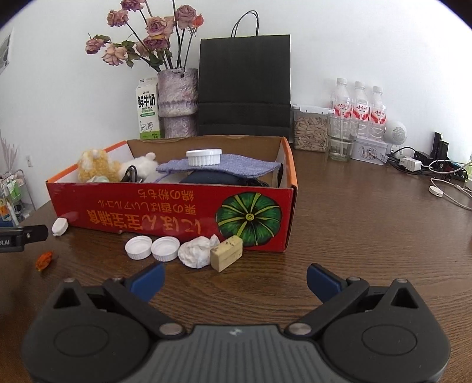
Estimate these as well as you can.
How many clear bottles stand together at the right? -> There are three clear bottles.
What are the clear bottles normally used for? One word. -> Storage
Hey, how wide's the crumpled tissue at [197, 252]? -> 38 millimetres
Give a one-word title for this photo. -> Clutter
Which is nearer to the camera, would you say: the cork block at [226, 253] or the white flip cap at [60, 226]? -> the cork block
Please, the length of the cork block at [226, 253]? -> 36 millimetres
